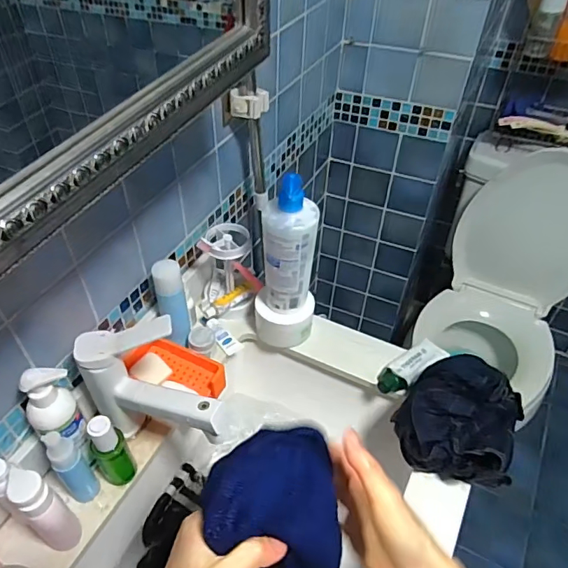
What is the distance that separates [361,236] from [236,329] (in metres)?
0.682

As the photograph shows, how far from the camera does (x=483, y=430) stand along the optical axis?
0.575 meters

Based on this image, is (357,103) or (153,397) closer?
(153,397)

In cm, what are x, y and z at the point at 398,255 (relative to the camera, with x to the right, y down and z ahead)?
(30.2, -7.2, 133.0)

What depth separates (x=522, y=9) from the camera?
1.274 metres

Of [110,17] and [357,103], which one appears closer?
[357,103]

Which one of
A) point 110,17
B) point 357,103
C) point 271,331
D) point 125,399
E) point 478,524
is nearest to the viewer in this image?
point 125,399

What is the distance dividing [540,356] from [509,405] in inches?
32.64

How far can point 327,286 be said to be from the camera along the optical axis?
1.496m

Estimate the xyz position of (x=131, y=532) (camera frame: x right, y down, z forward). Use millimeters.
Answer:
(-205, 336, 611)

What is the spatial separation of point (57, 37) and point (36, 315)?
5.990 feet

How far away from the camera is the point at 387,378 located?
675mm

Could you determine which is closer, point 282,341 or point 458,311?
point 282,341

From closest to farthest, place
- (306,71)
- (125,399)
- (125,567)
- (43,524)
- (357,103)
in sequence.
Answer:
(43,524), (125,399), (125,567), (306,71), (357,103)

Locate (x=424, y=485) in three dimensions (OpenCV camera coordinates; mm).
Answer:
(170, 246, 586)

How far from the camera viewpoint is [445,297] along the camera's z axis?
1397 mm

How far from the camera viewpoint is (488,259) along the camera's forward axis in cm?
142.4

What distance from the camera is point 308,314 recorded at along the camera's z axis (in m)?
0.717

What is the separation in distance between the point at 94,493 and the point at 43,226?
407 millimetres

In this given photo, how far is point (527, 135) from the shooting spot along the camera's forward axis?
1317 millimetres

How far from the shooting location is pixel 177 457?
66.8 centimetres

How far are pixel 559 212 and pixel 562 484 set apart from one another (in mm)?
796

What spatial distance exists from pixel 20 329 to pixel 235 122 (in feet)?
1.463
